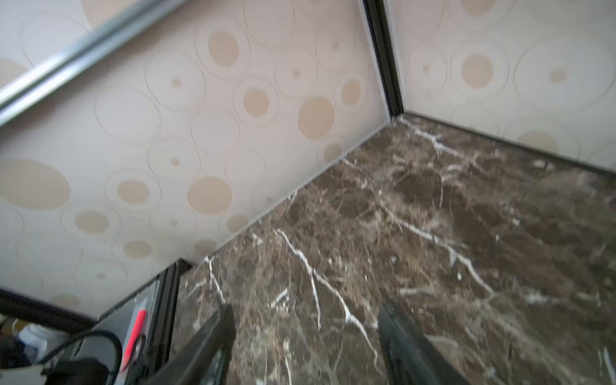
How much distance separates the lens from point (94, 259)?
0.524 meters

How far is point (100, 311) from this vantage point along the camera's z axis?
0.594 m

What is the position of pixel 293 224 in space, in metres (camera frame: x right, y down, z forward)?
(-0.032, 0.072, 0.487)

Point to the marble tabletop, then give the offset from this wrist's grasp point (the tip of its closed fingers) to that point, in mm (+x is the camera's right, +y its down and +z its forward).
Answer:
[433,216], offset (203, -11, 252)

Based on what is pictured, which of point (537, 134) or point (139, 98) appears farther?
point (139, 98)

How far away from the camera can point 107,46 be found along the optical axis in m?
0.351

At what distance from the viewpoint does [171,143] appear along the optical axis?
0.473 m

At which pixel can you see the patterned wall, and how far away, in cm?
[166, 133], 46.1 cm

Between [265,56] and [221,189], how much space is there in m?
0.314

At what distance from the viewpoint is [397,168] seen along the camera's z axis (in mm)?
450

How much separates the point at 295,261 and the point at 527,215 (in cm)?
35.5

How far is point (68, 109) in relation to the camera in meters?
0.389

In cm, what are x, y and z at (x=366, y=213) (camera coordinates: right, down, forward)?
(11.2, 4.2, 41.2)

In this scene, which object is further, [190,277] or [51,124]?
[190,277]

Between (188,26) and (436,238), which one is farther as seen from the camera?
(188,26)

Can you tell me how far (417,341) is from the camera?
68 mm

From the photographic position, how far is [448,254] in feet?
0.985

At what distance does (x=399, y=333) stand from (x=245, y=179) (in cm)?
54.1

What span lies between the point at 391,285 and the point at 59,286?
0.760 metres
